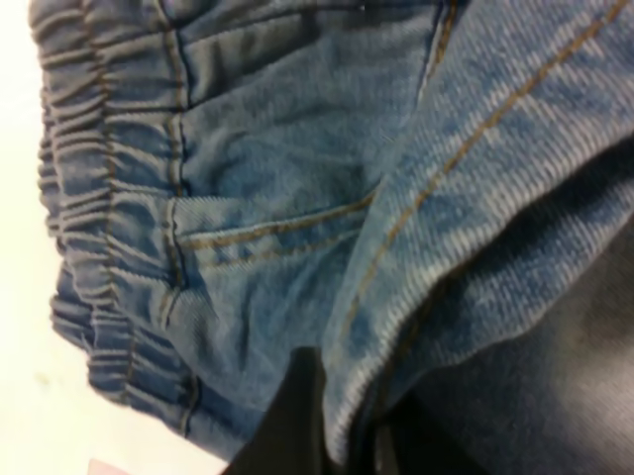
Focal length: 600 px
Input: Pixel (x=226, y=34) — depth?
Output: 185 mm
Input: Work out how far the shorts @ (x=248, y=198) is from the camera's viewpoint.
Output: 186 mm
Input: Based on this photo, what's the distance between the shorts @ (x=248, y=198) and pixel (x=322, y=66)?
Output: 48 mm
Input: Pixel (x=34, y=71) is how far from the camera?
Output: 239 mm
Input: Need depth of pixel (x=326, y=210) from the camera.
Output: 182 mm
